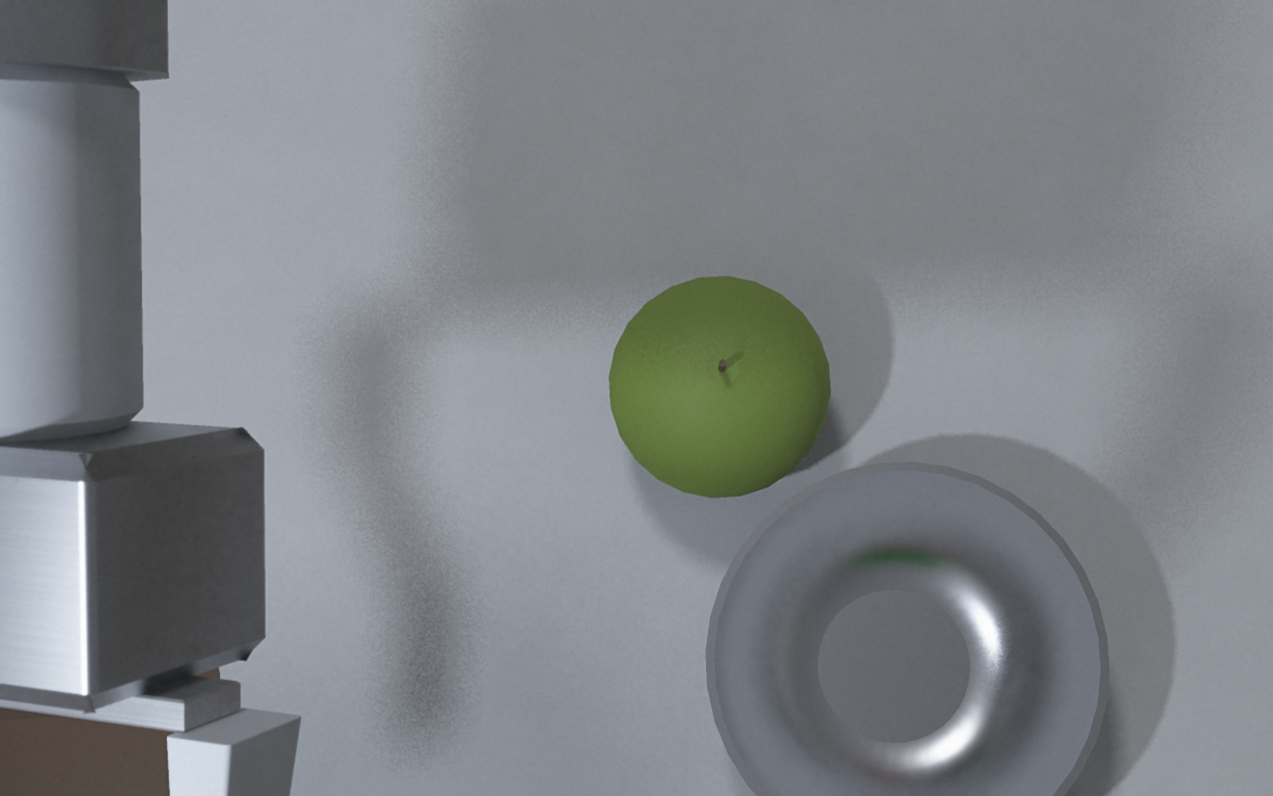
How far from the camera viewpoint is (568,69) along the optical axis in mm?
770

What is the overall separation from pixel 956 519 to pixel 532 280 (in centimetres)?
17.7

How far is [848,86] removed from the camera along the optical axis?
30.21 inches

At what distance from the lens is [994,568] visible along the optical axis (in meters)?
0.722

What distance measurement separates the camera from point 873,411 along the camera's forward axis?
2.451 ft

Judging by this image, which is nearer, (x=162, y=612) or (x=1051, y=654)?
(x=162, y=612)

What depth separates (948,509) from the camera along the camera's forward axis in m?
0.715

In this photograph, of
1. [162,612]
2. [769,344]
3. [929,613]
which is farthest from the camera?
[929,613]

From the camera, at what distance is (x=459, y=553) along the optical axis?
2.431 ft

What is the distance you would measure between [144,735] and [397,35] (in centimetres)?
27.4

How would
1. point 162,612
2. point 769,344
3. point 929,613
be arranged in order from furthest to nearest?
point 929,613 > point 769,344 > point 162,612

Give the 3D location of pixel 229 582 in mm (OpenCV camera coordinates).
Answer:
(-76, 35, 385)

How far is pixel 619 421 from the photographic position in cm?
70.3

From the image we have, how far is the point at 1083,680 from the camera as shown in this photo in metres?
0.696

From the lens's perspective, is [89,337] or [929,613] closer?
[89,337]

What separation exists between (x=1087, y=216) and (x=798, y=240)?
0.107 m

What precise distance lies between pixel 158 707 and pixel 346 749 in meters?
0.370

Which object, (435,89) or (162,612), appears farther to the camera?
(435,89)

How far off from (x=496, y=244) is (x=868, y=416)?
151mm

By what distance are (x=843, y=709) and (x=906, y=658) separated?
0.095ft

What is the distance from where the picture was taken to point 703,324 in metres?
0.683

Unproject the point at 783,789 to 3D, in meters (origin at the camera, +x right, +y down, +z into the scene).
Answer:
(0.050, 0.132, 0.695)

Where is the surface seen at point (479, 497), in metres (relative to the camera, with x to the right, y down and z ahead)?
(-0.057, 0.036, 0.744)
